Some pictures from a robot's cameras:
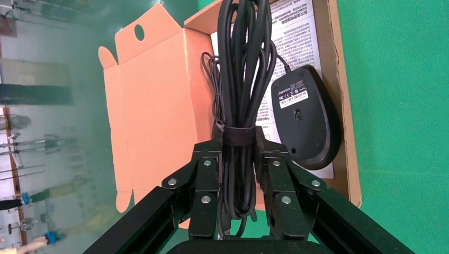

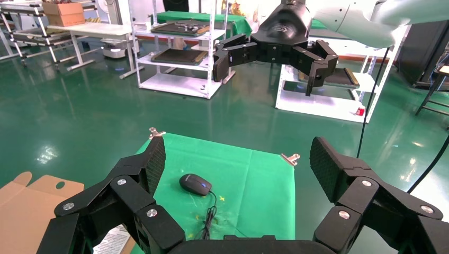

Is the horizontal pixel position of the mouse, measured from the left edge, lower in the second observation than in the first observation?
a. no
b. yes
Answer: b. yes
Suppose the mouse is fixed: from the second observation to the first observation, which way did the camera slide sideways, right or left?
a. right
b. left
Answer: b. left
